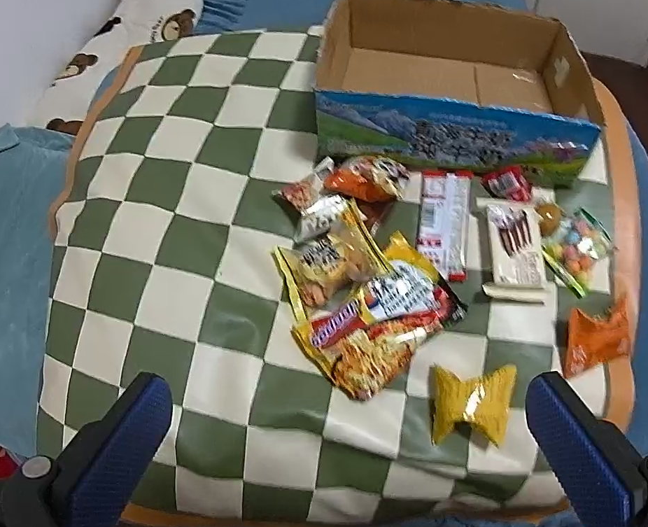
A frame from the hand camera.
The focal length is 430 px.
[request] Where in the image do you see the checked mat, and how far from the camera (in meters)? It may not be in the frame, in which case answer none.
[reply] (x=178, y=222), 0.492 m
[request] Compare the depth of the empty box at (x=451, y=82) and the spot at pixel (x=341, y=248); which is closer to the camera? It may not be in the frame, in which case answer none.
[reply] The spot at pixel (x=341, y=248)
